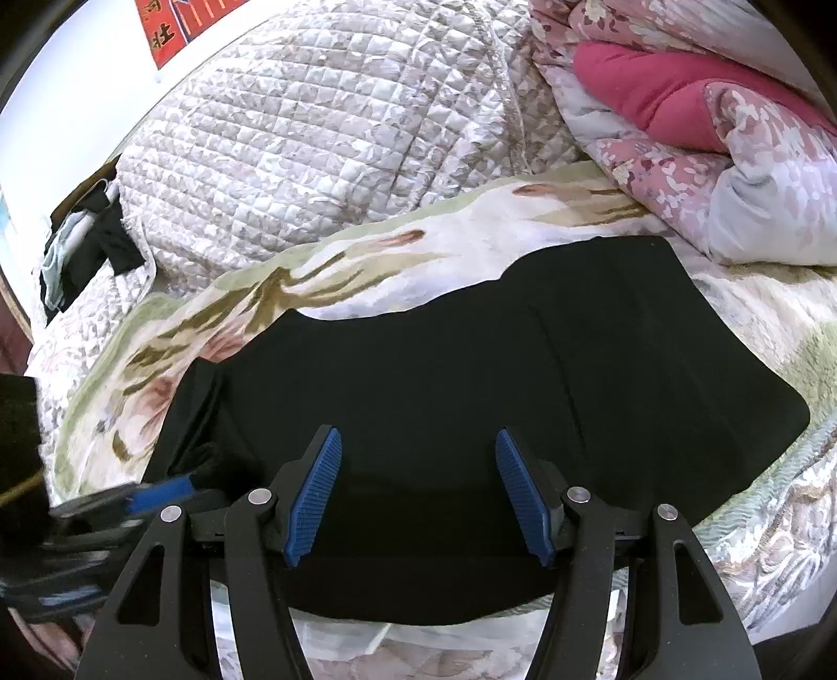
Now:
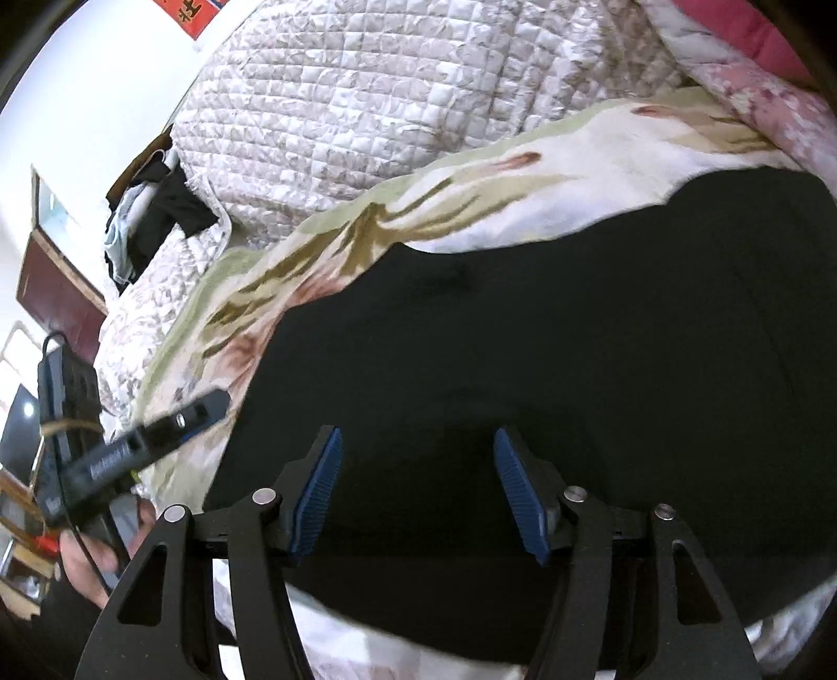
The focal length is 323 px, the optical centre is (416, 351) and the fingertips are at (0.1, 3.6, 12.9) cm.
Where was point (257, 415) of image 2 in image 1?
[172, 445]
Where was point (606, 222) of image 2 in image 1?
[447, 297]
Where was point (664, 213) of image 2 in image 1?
[494, 286]
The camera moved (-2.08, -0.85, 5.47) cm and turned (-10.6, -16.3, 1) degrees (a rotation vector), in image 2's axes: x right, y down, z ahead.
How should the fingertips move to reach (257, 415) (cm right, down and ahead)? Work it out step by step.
Match in image 1: (172, 445)
Lens distortion: too large to triangulate
Depth ≈ 20.7 cm
Right of the camera ≈ -11.3 cm
Down from the camera ≈ 4.5 cm
Offset = (right, down, depth) - fingertips = (-11.3, 4.5, 20.7) - (0.1, 3.6, 12.9) = (-11.4, 0.9, 7.8) cm
Between the fingers? no
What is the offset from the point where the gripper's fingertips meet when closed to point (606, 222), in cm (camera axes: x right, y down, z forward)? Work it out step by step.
Match in image 1: (447, 297)
Lens distortion: too large to triangulate
Depth ≈ 14.1 cm
Right of the camera ≈ 10.2 cm
Down from the camera ≈ -6.9 cm
Offset = (right, down, depth) - fingertips = (10.2, -6.9, 14.1) - (0.1, 3.6, 12.9) = (10.1, -10.5, 1.2) cm
Between the fingers? no
